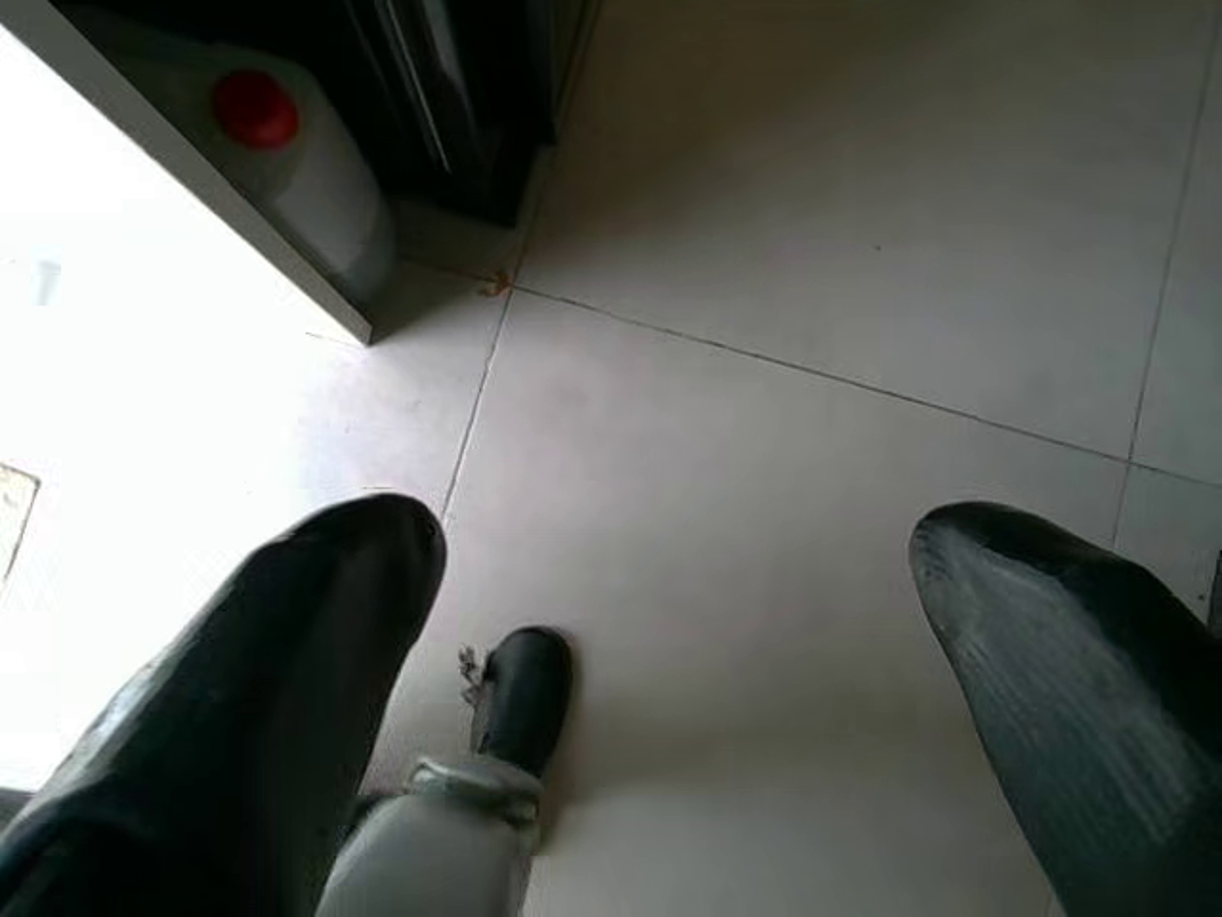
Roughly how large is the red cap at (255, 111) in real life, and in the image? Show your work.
Real size ≈ 4.6 cm
Endpoints: (255, 71), (255, 148)
Apparent size = 148 − 71 = 77 px
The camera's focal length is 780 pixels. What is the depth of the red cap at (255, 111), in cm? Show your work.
Depth = focal length × real size ÷ apparent size = 780 × 4.6 ÷ 77 = 46.6 cm
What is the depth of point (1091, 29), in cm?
86.3
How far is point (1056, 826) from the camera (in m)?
0.072
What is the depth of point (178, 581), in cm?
67.2
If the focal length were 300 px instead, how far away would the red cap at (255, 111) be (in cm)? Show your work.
Depth = focal length × real size ÷ apparent size = 300 × 4.6 ÷ 77 = 17.9 cm
